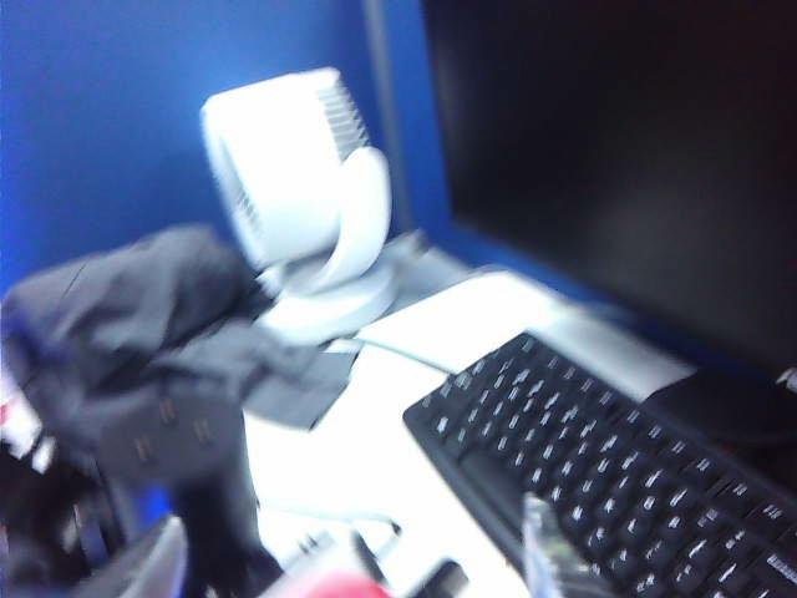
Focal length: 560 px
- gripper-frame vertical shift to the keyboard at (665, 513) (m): down by 0.222
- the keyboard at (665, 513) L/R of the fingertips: right
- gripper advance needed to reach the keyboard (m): 0.176
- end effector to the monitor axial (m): 0.259
